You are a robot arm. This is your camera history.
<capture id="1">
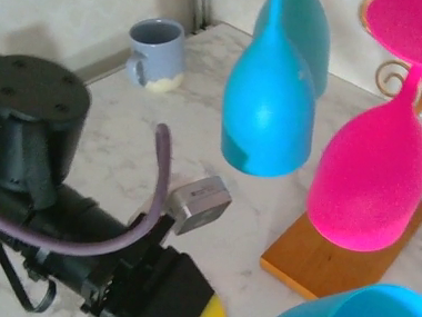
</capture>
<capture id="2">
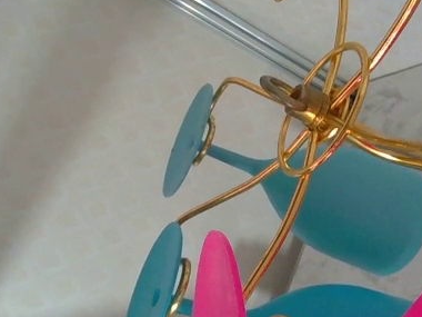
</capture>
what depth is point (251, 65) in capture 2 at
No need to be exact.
It's about 822 millimeters away.
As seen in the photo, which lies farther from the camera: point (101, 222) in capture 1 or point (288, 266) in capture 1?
Point (288, 266) in capture 1, it's more distant.
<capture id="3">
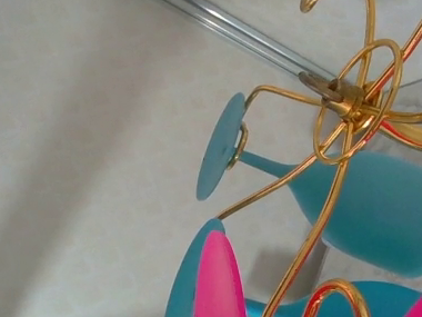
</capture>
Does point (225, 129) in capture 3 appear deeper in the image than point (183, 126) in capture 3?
No.
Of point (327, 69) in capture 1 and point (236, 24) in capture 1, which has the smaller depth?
I'd say point (327, 69) in capture 1.
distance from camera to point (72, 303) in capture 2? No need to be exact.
Its depth is about 691 millimeters.
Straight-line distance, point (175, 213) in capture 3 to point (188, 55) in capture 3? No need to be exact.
279 millimeters
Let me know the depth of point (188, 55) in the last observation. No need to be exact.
Looks like 794 millimeters.
